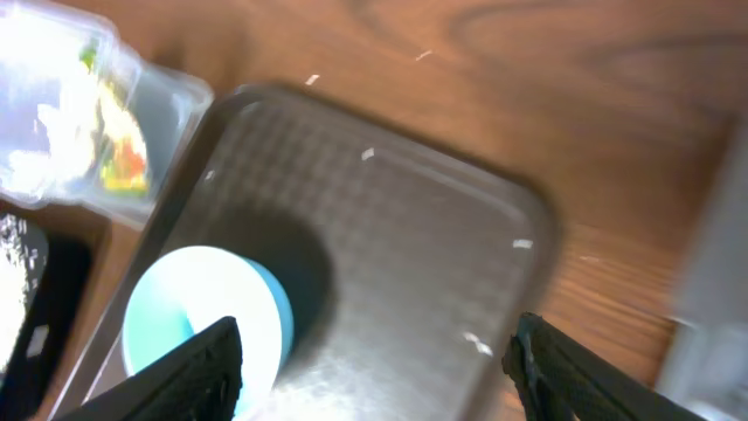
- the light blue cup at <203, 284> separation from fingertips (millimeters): 219
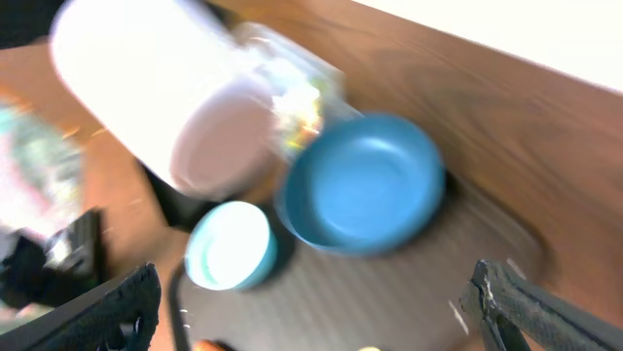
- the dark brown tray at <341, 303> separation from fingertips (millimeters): 291
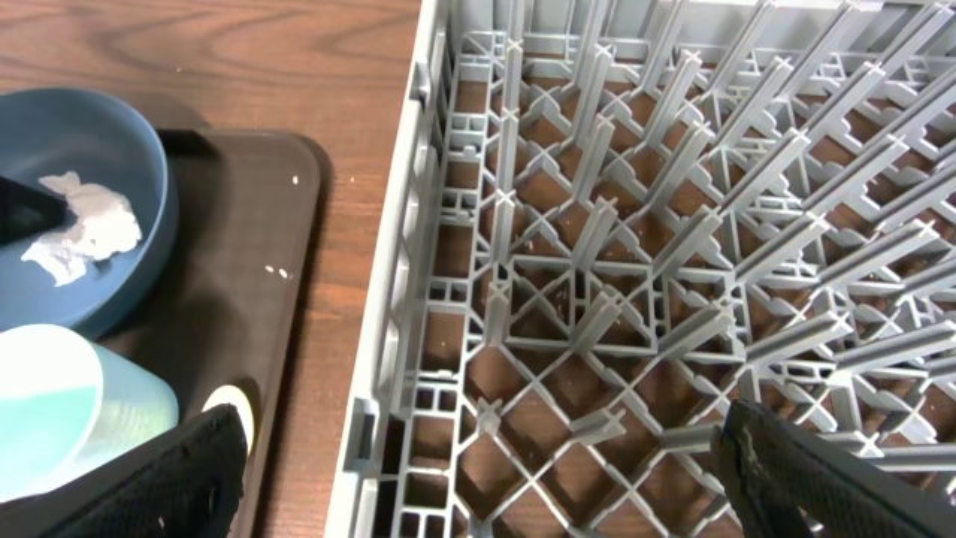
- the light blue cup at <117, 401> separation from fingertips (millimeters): 215
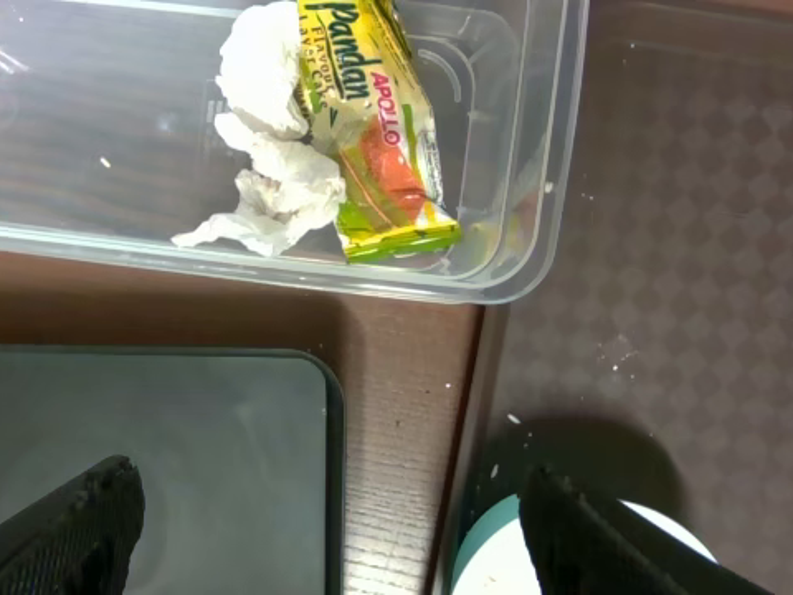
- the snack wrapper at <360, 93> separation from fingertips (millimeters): 192
